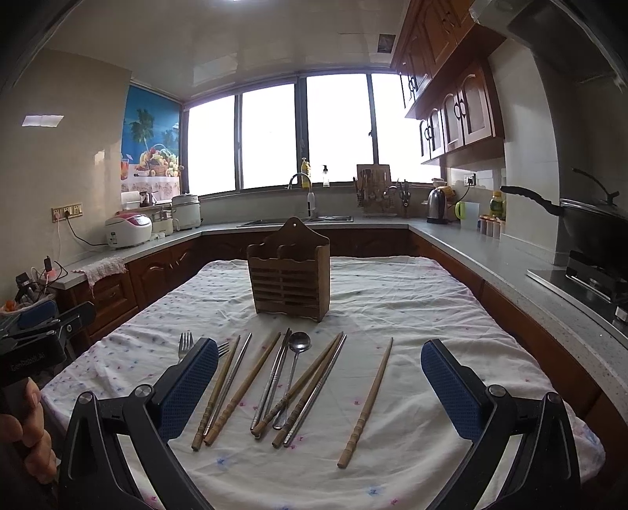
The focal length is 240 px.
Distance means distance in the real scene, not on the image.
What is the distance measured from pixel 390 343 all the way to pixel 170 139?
2.611m

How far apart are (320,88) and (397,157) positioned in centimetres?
99.4

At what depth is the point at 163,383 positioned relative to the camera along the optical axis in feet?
0.206

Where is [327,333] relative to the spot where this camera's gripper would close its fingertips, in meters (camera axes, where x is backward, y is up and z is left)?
(-0.269, -0.071, -0.013)

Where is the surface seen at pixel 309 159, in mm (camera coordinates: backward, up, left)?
(-2022, 987, 84)

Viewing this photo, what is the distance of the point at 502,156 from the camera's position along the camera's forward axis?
963mm

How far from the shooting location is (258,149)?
205.5 cm

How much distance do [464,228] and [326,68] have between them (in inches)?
74.71

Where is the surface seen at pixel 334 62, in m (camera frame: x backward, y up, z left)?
(-1.603, 1.889, -0.147)

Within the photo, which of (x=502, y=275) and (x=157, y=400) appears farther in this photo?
(x=502, y=275)

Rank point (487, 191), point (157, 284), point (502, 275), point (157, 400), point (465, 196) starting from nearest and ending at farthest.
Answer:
point (157, 400)
point (502, 275)
point (157, 284)
point (487, 191)
point (465, 196)

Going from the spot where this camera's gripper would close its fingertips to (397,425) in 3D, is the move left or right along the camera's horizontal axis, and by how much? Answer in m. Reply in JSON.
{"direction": "right", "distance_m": 0.080}

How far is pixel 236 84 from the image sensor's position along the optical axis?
1814mm

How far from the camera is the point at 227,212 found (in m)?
2.120

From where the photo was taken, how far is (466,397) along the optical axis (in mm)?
61

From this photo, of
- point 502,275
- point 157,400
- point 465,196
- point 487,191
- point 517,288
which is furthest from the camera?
point 465,196

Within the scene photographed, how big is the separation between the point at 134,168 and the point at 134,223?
31.14 inches

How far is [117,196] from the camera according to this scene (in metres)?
1.242

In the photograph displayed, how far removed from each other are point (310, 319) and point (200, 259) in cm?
141.2

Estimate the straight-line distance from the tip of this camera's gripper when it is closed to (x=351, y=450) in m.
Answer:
0.145

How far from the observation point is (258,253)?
476 millimetres

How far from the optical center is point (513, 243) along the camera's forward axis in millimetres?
734

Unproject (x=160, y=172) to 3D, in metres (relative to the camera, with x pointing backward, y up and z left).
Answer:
(-1.793, 0.918, 1.497)

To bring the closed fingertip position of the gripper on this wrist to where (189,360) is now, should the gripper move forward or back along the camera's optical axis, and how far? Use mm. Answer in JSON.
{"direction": "back", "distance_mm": 51}

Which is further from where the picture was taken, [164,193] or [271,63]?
[164,193]

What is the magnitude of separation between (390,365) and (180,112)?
113.99 inches
